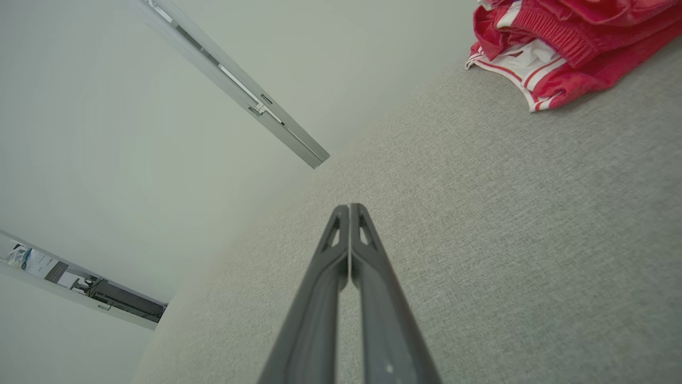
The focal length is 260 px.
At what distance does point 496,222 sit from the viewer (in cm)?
18.2

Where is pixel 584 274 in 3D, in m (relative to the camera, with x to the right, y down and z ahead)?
(0.127, 0.044, 0.134)

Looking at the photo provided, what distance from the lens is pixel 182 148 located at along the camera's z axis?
2.549 ft

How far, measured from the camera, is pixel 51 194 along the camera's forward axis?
0.824 m

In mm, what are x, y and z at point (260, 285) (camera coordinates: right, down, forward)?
(-105, 123, 342)

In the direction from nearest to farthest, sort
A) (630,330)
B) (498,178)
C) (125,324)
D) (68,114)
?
(630,330) → (498,178) → (68,114) → (125,324)

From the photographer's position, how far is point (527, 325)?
0.140 m

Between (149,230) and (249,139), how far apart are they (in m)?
0.537

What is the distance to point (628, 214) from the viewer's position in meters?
0.135

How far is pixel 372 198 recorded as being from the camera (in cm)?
29.1

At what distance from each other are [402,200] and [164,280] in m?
1.219

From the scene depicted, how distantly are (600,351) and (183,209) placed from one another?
3.373ft

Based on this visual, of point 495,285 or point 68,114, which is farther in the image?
point 68,114

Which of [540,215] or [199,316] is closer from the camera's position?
[540,215]

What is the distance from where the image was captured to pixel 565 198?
0.529 ft

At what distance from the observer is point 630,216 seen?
0.439 feet

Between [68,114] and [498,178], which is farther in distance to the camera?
[68,114]

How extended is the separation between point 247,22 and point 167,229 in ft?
2.467

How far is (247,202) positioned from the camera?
0.903 m

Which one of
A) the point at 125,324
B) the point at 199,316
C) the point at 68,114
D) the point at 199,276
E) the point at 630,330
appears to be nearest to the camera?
the point at 630,330

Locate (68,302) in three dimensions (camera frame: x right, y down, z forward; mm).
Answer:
(-870, 352, 793)

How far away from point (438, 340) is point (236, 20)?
731 millimetres

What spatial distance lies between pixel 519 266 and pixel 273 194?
2.643 ft
